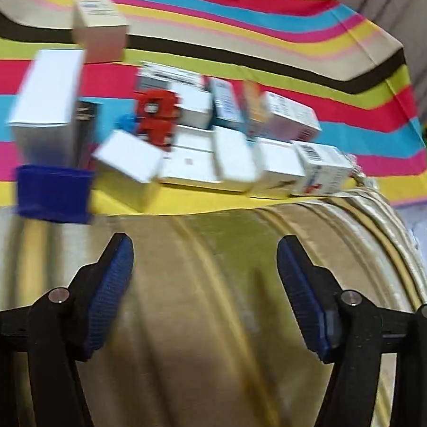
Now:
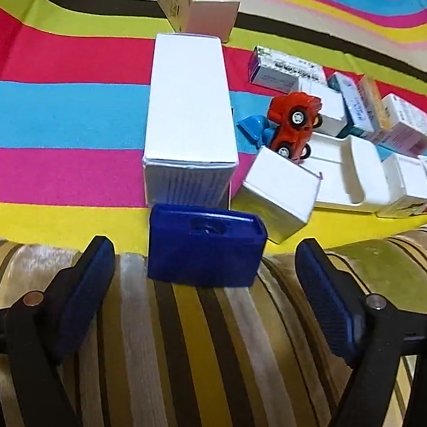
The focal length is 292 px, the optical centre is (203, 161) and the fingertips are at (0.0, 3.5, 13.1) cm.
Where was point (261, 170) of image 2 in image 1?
[112, 146]
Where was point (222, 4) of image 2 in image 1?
[114, 28]
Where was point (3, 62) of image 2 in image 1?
out of view
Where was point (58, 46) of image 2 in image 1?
out of view
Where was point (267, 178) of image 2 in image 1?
[116, 152]
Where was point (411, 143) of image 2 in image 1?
[293, 134]
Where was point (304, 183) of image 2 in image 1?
[148, 155]
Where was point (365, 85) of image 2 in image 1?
[246, 87]
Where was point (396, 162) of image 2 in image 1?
[260, 144]
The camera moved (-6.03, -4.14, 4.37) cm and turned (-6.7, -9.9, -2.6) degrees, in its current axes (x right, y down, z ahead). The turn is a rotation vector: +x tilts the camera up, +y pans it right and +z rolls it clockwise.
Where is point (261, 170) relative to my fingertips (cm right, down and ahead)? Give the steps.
Match in image 1: (112, 146)
Lens distortion: small
With the camera's turn undone = (112, 146) rotated by (6.7, 9.9, 2.6) degrees = (166, 110)
Shift in x = 166 - 261 = -95 px
Pixels from centre = 166 - 203 = -37 px
Depth = (focal length * move right - pixels from centre * move ahead) / shift = (292 * (-6.03) - (-37) * 4.37) / (-95) = (-1760.76 - (-161.69)) / (-95) = -1599.07 / (-95) = 16.8 cm
Right of the camera = (x - centre x) * depth / focal length = (261 - 203) * 16.8 / 292 = 3.3 cm
Down from the camera = (y - centre y) * depth / focal length = (170 - 161) * 16.8 / 292 = 0.5 cm
Offset = (right, down, depth) - fingertips = (3.3, 0.5, 16.8) - (0.0, 3.5, 13.1) = (3.3, -3.0, 3.7) cm
Between the fingers? no
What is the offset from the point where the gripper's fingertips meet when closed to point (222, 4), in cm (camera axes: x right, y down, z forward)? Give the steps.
Match in image 1: (114, 28)
Lens distortion: too large to triangulate
Estimated depth: about 23.8 cm
Right of the camera: about 1.8 cm
Down from the camera: about -14.3 cm
Offset = (right, down, depth) - fingertips = (1.8, -14.3, 23.8) - (0.0, 3.5, 13.1) = (1.8, -17.8, 10.7) cm
Between the fingers? no
